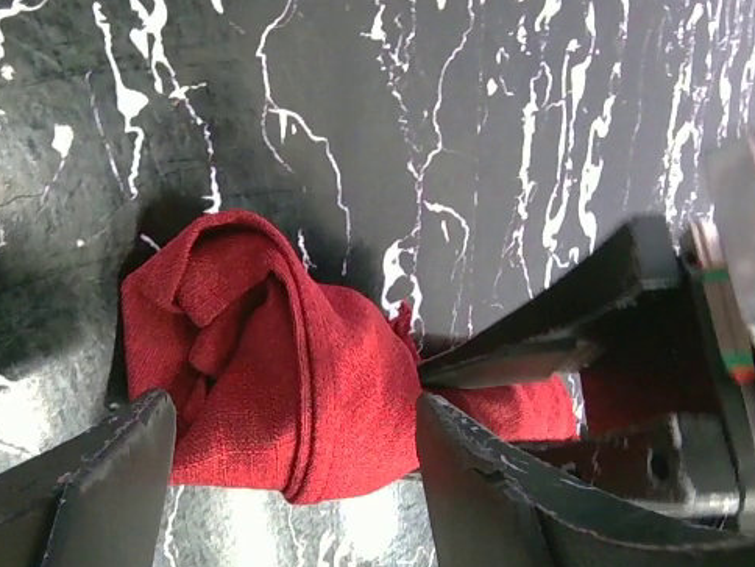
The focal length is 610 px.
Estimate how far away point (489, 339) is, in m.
0.211
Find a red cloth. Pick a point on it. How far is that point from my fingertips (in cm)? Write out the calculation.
Where the fingertips would meet: at (298, 408), depth ≈ 14.9 cm
Red cloth: at (289, 377), depth ≈ 16.5 cm
Forward = object depth - fingertip depth = 16.5 - 14.9 = 1.6 cm
Right of the fingertips ≈ -0.3 cm
Down from the fingertips ≈ -0.6 cm
Straight-line distance = sqrt(forward^2 + right^2 + down^2) = sqrt(1.6^2 + (-0.3)^2 + (-0.6)^2) = 1.7 cm
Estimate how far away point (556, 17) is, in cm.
28.2
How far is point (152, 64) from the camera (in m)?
0.160
